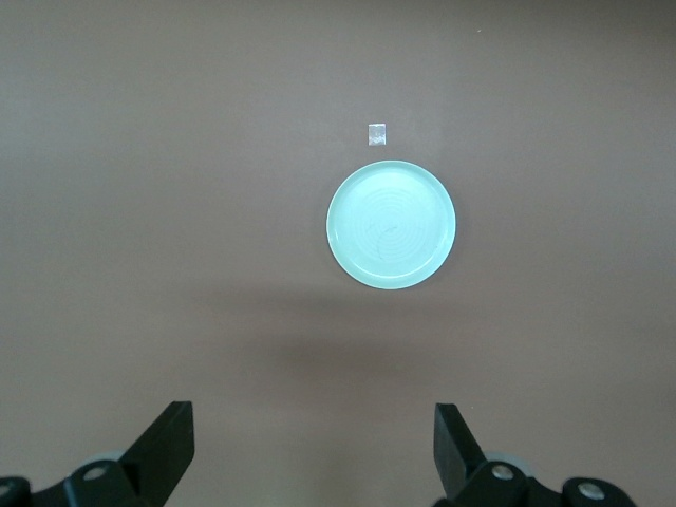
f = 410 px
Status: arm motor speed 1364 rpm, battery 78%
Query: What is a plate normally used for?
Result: Serving or holding food
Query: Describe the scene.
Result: A round, pale turquoise plate lies on a plain grey-brown surface, with a small shiny square patch just above it. Two black gripper fingers reach in from the bottom corners. The rest of the surface is empty apart from soft shadows and reflections.
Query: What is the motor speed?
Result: The arm motor speed is 1364 rpm.
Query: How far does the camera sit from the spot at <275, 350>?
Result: 0.637 m
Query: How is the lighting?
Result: The lighting is soft and somewhat dim, with faint shadows and reflections on the surface.
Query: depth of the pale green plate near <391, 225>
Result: 0.601 m
